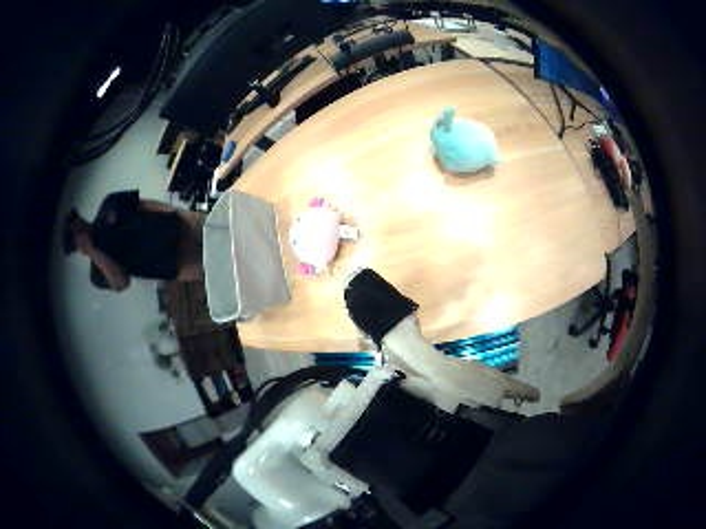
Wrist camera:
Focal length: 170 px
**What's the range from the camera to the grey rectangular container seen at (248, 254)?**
37.2 cm

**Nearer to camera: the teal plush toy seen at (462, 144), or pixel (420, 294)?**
The teal plush toy seen at (462, 144)

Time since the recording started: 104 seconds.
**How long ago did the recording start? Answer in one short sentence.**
The recording started 104 seconds ago.

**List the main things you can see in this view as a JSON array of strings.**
["wooden table", "teal plush toy", "pink and white plush toy", "grey container", "person", "robot gripper"]

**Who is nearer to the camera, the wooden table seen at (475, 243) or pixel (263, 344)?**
The wooden table seen at (475, 243)

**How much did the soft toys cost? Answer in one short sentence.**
The photo doesn't show what the soft toys cost, so I can't tell.

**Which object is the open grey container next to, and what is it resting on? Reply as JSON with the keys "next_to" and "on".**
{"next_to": "pink and white plush toy", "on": "wooden table"}

